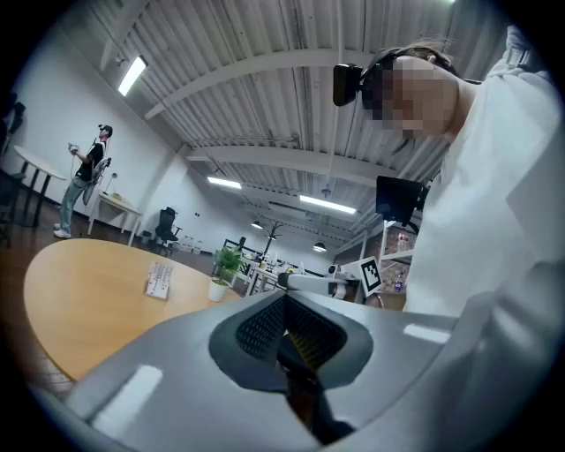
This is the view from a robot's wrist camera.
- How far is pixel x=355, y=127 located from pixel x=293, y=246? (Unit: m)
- 4.24 m
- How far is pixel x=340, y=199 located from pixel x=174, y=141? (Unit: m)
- 5.19 m
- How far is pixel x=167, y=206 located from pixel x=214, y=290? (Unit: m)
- 4.10 m
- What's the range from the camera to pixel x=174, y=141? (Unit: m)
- 2.84 m
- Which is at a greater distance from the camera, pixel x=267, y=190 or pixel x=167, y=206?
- pixel x=267, y=190
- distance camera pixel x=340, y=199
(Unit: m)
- 3.64 m
